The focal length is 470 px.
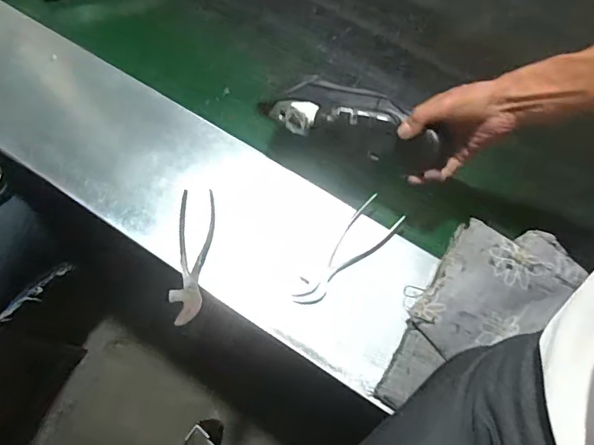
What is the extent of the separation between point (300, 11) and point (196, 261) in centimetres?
51.6

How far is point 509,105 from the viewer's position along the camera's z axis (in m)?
0.535

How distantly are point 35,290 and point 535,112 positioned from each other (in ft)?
3.148

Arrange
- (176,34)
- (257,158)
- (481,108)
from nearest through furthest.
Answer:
1. (481,108)
2. (257,158)
3. (176,34)

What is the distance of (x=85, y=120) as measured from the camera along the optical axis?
2.496ft

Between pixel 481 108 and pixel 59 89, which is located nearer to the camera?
pixel 481 108

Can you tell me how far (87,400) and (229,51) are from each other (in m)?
0.996

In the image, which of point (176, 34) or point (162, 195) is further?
point (176, 34)

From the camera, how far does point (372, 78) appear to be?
0.824 meters

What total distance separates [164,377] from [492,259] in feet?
3.448

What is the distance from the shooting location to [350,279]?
2.151ft

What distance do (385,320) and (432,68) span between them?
1.569 feet

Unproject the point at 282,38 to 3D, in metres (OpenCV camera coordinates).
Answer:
(-0.027, -0.334, 0.844)

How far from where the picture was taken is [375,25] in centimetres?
87.2

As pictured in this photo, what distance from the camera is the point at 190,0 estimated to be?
862mm

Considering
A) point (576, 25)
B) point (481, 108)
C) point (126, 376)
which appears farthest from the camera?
point (126, 376)

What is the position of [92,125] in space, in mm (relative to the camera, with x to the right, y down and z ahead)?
(-335, -159, 757)

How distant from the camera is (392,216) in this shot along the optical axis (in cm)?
71.9

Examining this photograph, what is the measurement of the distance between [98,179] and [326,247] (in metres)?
0.366

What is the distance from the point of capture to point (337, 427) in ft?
3.924

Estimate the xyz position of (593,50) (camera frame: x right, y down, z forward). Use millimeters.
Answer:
(294, -171, 465)

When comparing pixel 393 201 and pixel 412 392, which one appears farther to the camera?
pixel 393 201

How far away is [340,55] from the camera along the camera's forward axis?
2.764ft
